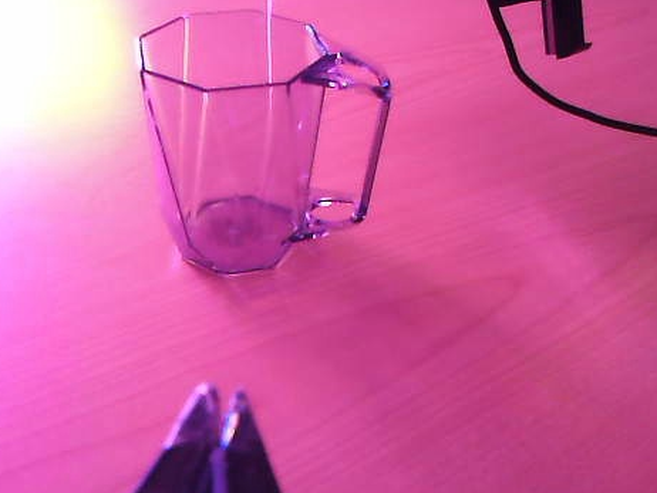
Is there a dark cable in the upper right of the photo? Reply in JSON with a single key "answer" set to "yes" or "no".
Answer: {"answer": "yes"}
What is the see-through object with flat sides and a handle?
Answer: A clear mug
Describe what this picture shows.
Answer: A clear, faceted mug with a handle stands on a wood-grain surface under pink light, with gripper tips at the bottom and a black cable at the upper right.
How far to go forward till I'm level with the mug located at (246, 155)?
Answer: 0.167 meters.
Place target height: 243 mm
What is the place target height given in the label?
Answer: 243 mm
